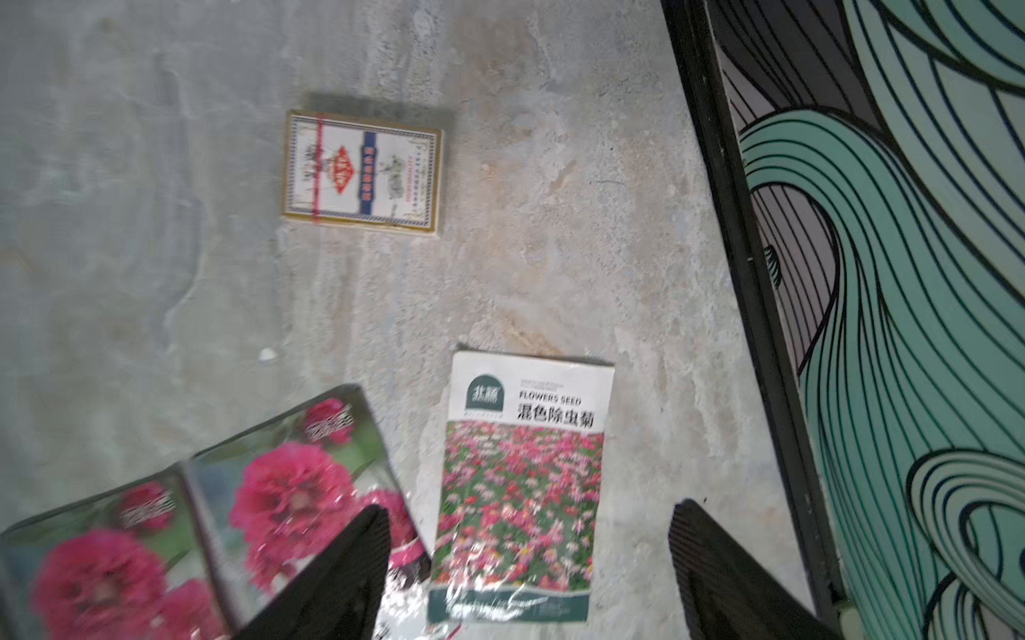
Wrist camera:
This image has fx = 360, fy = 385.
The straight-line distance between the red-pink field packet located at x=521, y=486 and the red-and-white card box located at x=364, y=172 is 0.220 m.
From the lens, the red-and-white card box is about 0.217 m away.
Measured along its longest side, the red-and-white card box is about 0.089 m.
